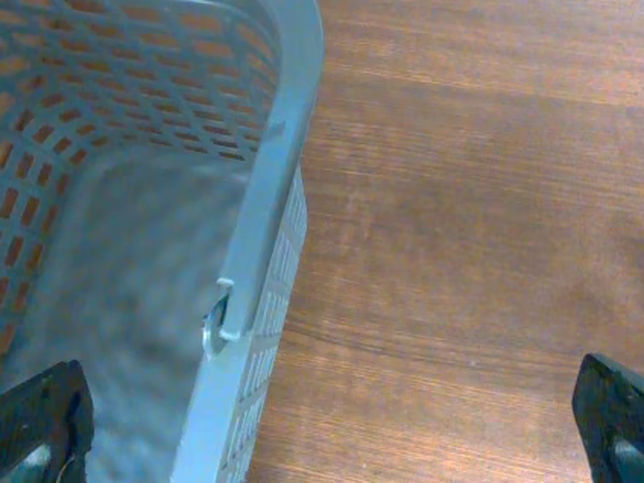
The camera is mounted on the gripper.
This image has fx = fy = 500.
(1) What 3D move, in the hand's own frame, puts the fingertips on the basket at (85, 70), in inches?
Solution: left 7, up 0, forward 11
